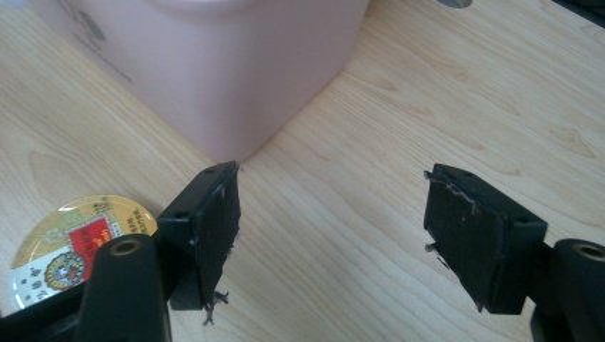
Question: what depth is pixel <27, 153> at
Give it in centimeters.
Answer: 20 cm

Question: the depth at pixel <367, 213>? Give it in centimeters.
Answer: 21 cm

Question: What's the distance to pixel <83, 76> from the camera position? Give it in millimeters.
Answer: 228 mm

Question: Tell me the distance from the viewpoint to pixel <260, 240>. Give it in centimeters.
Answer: 19 cm

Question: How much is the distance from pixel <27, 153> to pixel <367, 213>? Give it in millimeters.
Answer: 225 mm

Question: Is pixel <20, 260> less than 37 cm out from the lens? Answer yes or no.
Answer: yes

